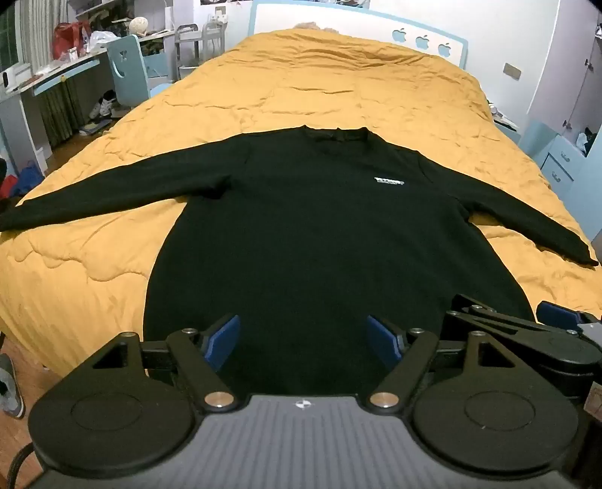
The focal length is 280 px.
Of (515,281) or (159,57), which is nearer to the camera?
(515,281)

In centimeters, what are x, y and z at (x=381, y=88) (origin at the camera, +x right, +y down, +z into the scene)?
(37.6, -77.9, 116.5)

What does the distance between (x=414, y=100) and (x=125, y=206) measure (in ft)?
4.032

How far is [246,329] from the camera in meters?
0.295

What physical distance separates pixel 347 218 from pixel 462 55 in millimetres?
1955

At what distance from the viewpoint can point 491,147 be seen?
84.7cm

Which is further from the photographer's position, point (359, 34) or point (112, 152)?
point (359, 34)

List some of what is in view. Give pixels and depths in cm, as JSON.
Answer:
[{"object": "mustard quilt", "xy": [339, 90], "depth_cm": 105.3}, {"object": "black long-sleeved sweater", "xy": [301, 233], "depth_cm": 42.0}]

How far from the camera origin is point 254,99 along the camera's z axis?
0.874 metres

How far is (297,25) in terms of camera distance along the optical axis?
148.3 cm

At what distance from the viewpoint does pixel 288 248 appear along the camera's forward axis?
397 mm

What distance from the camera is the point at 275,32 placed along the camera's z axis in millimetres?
1350

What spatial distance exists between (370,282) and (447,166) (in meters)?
0.496

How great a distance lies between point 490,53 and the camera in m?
1.347

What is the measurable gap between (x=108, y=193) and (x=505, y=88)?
2.508 meters

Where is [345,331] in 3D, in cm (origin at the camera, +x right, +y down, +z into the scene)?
(4.8, 9.2, 30.8)

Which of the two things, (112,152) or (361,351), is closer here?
(361,351)

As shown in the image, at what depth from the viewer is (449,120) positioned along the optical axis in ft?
3.170
